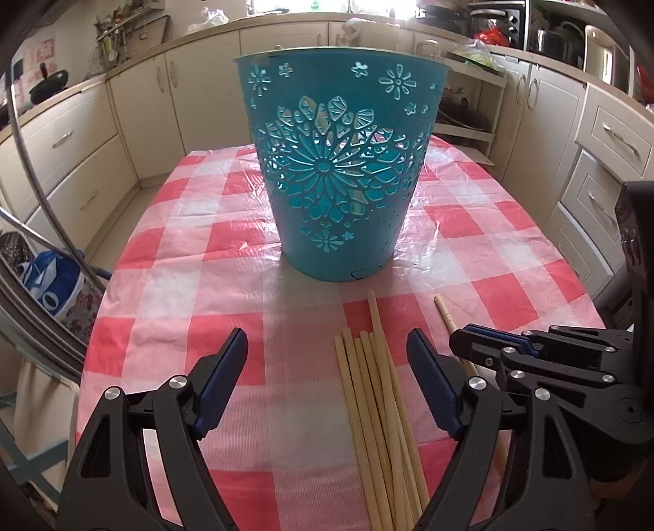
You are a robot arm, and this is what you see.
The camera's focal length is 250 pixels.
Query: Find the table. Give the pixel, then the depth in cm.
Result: (229, 262), 20.6 centimetres
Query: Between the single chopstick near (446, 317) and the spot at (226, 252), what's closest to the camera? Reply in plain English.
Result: Between the single chopstick near (446, 317) and the spot at (226, 252), the one that comes first in depth is the single chopstick near (446, 317).
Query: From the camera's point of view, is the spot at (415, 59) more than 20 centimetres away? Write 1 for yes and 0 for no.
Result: 0
